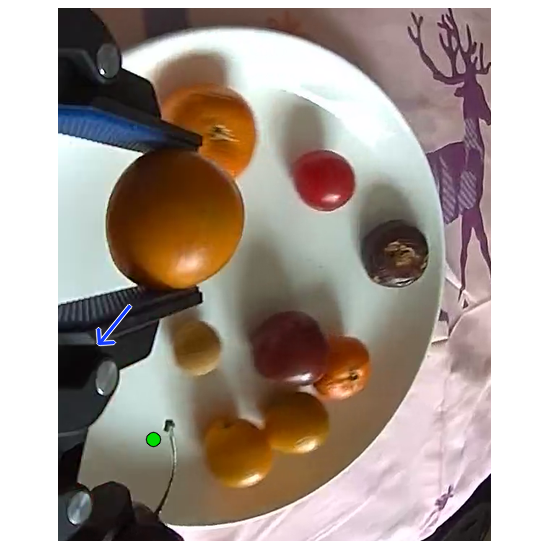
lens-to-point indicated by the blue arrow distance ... 8.2 cm
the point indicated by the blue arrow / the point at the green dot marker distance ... 16.0 cm
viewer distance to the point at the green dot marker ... 22.0 cm
